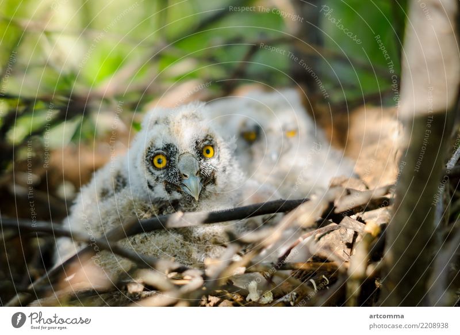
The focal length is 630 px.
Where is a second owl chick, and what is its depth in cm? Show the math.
Location: (280, 142)
Edge pixels: (221, 98), (329, 180)
Size in the image = sqrt((329 - 221)**2 + (180 - 98)**2) = 136 px
Physical size ~ 10.0 cm
Depth = focal length * physical size / size in the image = 630 * 10.0 / 136 = 46.3 cm
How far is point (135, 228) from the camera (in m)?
0.419
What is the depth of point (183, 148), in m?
0.424
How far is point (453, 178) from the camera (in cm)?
42.2
